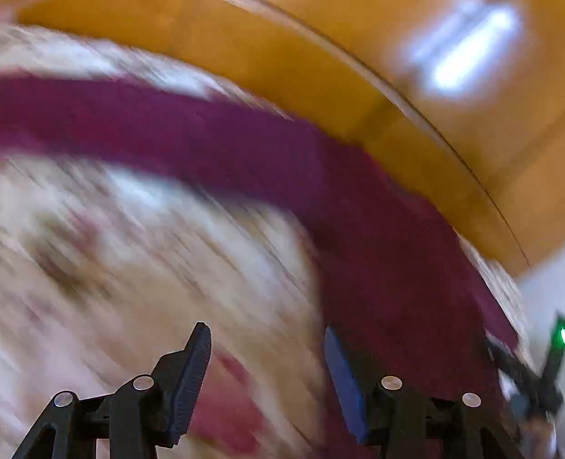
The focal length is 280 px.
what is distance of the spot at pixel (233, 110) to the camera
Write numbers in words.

Thirty-two centimetres

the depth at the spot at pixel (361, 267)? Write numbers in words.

Twenty-eight centimetres

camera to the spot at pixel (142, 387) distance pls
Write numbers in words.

Six centimetres

